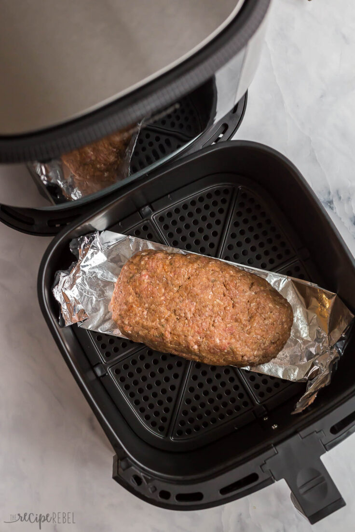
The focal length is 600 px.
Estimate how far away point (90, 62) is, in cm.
40.2
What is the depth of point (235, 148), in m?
0.567
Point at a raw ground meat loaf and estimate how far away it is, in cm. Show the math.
Pixel: (200, 309)
Edges: (114, 288), (290, 331)
Apparent size = sqrt((290 - 114)^2 + (331 - 288)^2) = 181 px
Actual size: about 17.5 cm
Depth = focal length * actual size / apparent size = 600 * 17.5 / 181 = 58.0 cm
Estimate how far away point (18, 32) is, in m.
0.400
